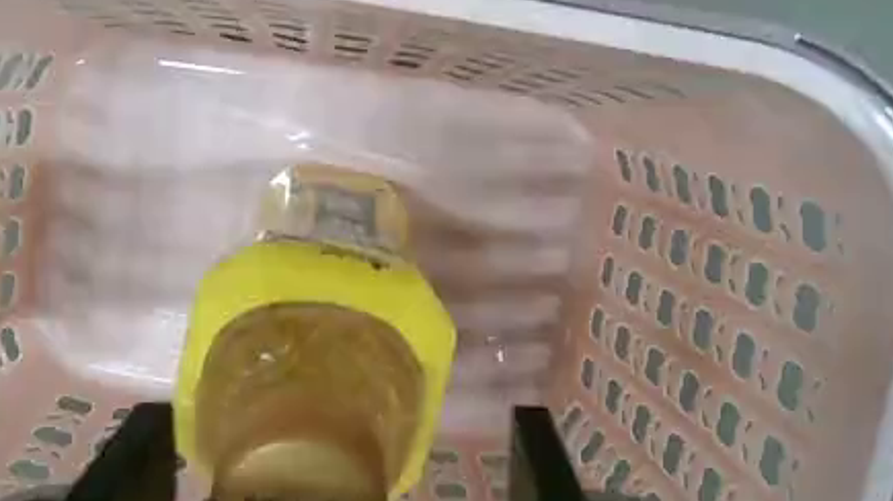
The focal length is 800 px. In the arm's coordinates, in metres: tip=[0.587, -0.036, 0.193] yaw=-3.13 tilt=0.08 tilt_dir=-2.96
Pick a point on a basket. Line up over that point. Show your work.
Basket: pixel (17, 111)
Where the gripper would land: (345, 433)
Error right in the image ≈ -0.121 m
Error up in the image ≈ 0.058 m
Image right, in the arm's axes = (cos(yaw), sin(yaw)) = (cos(-3.13), sin(-3.13)) = (-1.000, -0.012)
Image up, in the arm's axes = (-sin(yaw), cos(yaw)) = (0.012, -1.000)
Move = error right · image right + error up · image up = -0.121 · (-1.000, -0.012) + 0.058 · (0.012, -1.000) = (0.122, -0.057) m
New position = tip + move = (0.587, -0.036) + (0.122, -0.057) = (0.709, -0.093) m
Distance to move = √(0.122² + (-0.057)²) = 0.135 m
Lined up already (within 0.02 m)? 0.135 ≥ 0.02, so no
